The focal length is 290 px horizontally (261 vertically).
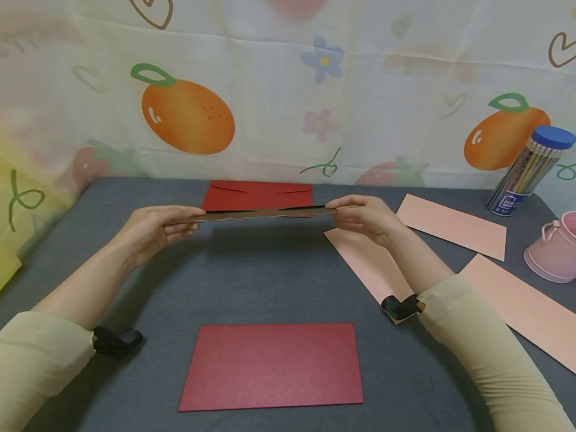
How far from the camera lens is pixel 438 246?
52.7 cm

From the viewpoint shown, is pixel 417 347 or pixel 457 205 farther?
pixel 457 205

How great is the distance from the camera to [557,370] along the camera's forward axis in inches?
13.98

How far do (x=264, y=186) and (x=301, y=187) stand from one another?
0.269 feet

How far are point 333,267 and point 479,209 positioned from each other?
14.66 inches

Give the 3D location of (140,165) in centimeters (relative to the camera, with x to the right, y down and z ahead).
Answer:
(-30.2, -11.7, 65.5)

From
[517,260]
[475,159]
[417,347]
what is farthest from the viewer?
[475,159]

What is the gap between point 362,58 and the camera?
0.44 meters

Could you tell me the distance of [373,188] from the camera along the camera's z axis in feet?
2.10

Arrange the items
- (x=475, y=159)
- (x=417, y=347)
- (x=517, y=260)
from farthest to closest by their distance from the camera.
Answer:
(x=475, y=159), (x=517, y=260), (x=417, y=347)

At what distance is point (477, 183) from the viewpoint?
24.54 inches

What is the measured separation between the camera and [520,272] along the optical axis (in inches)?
18.57

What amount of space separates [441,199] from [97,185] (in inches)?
29.04

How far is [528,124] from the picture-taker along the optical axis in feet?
1.62

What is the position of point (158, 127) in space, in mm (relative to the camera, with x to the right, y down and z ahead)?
(-236, -182, 577)

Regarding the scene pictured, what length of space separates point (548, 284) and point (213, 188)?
67.3cm

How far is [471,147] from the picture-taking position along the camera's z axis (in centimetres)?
55.3

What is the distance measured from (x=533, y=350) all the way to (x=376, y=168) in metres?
0.44

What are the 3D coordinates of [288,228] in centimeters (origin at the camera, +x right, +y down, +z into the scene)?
(0.2, 2.6, 55.8)

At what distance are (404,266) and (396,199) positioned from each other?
29.4 cm

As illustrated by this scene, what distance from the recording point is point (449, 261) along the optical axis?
49.3 cm

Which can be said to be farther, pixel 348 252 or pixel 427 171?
pixel 427 171

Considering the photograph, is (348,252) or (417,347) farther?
(348,252)
